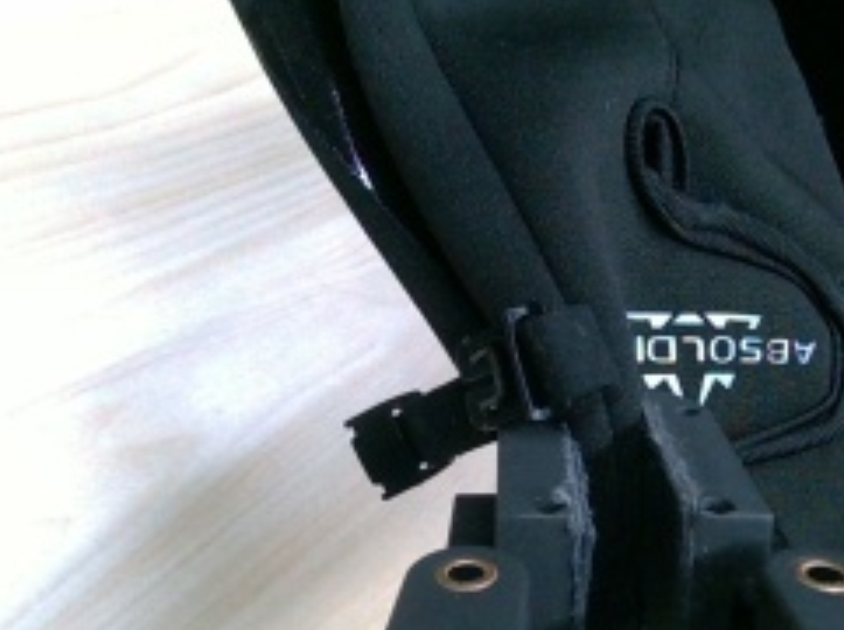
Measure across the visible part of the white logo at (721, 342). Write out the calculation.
Actual span ~ 1.1 cm
Edges: (721, 313), (721, 386)
Apparent span = 386 - 313 = 73 px
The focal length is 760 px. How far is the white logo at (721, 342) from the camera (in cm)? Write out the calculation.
Distance = focal length * actual span / apparent span = 760 * 1.1 / 73 = 11.5 cm
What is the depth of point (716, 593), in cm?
7.4
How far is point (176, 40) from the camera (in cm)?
30.7
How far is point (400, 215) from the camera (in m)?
0.10
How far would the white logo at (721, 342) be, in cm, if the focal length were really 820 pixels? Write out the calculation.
Distance = focal length * actual span / apparent span = 820 * 1.1 / 73 = 12.4 cm
